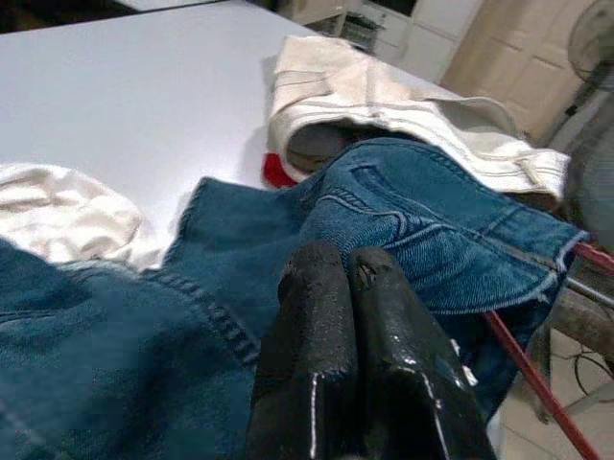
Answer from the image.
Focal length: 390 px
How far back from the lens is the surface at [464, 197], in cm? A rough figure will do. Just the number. 20
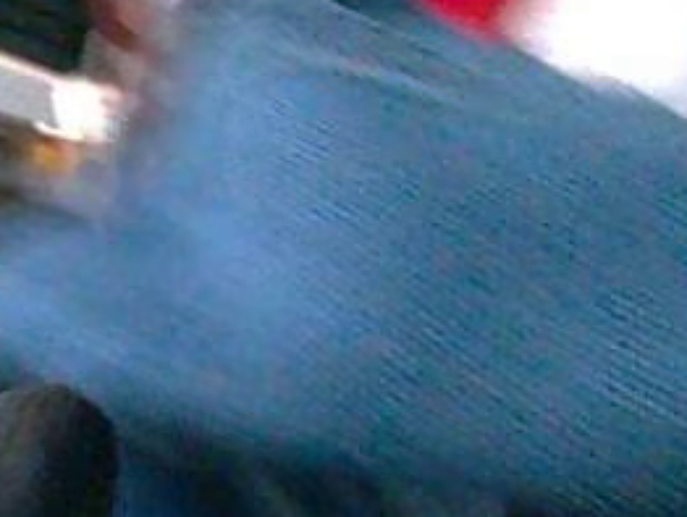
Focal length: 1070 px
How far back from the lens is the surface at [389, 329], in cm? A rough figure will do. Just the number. 7
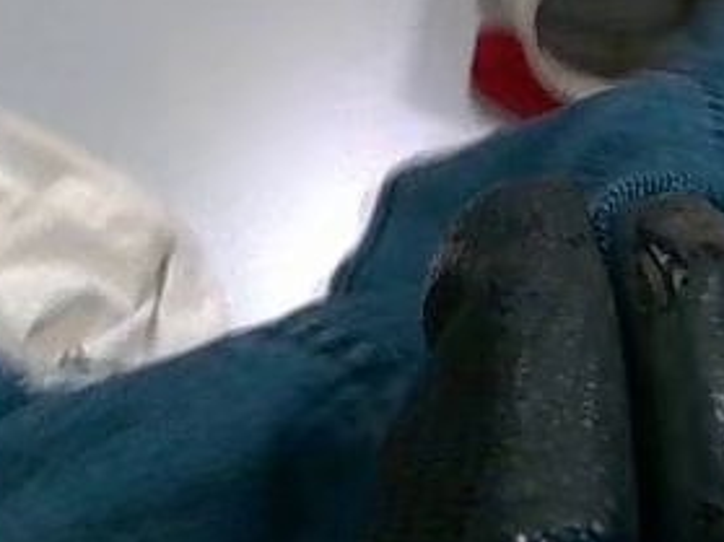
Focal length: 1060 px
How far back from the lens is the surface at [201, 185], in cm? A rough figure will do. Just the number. 38
